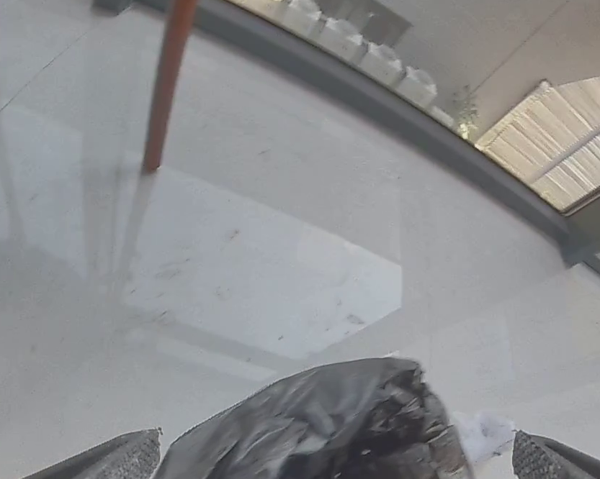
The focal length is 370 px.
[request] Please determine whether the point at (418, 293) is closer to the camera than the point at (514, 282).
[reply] yes
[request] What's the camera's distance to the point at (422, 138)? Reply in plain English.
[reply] That's 90.5 centimeters.
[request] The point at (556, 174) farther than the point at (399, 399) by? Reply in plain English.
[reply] About 76.2 centimeters.
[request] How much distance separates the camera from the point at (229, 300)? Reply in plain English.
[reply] 50.6 centimeters or so.
